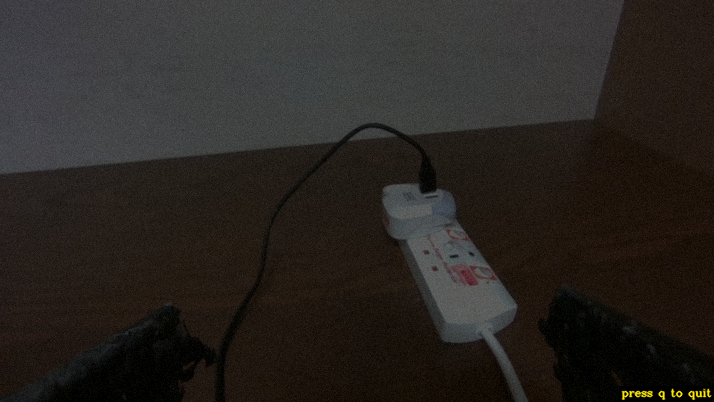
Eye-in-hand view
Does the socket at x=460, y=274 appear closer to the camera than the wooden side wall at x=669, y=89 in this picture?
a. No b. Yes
b. Yes
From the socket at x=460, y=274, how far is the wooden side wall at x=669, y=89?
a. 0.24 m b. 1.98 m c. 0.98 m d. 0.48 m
d. 0.48 m
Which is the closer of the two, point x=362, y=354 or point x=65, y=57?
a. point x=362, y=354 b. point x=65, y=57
a. point x=362, y=354
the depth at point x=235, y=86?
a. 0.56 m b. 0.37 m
a. 0.56 m
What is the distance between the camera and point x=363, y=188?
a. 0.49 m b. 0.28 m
a. 0.49 m
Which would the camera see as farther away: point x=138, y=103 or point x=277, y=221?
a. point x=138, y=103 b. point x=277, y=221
a. point x=138, y=103
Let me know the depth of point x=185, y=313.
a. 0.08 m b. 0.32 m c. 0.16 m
b. 0.32 m
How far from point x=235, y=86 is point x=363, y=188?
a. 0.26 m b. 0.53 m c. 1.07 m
a. 0.26 m
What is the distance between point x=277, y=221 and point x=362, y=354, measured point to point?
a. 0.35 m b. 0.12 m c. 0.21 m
c. 0.21 m
